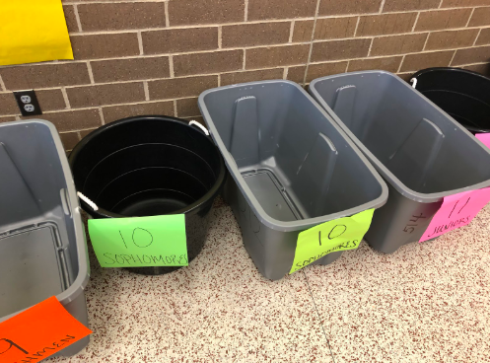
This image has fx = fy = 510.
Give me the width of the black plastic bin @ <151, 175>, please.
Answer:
Close to 0.51m.
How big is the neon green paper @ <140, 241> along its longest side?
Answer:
It's about 0.27m long.
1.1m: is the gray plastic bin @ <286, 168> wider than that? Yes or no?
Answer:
no
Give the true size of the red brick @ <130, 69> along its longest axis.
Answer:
My estimate is 0.26m.
